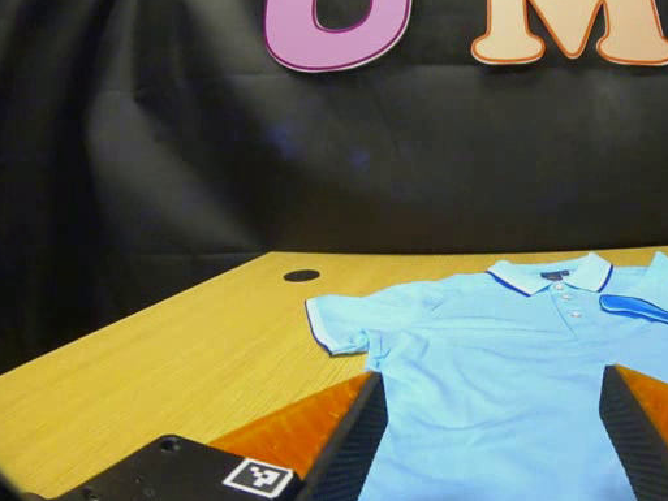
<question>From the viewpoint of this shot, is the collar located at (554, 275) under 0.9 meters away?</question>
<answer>yes</answer>
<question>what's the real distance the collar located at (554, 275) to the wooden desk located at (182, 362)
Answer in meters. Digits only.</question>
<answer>0.437</answer>
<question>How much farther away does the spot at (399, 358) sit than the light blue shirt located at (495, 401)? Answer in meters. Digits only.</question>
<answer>0.083</answer>
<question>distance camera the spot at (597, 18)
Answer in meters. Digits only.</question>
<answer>0.448</answer>
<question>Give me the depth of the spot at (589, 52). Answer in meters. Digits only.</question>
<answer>0.467</answer>
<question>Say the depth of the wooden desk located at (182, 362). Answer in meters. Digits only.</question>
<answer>0.360</answer>
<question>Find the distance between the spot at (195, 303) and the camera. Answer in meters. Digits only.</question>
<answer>0.523</answer>
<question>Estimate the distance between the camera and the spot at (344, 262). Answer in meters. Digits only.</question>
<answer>0.669</answer>
